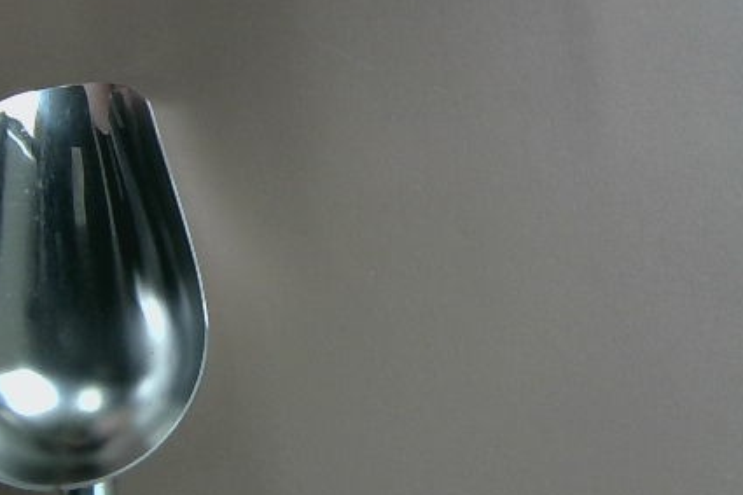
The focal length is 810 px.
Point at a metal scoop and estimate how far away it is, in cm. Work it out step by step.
Position in the image: (67, 334)
Opposite edges: (49, 488), (97, 84)
Span in pixels = √((97 − 49)² + (488 − 84)²) = 407 px
Physical span ≈ 14.9 cm
Depth = focal length × physical span / span in pixels = 810 × 14.9 / 407 = 29.7 cm
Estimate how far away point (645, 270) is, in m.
0.342
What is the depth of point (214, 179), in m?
0.329
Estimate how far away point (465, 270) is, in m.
0.337
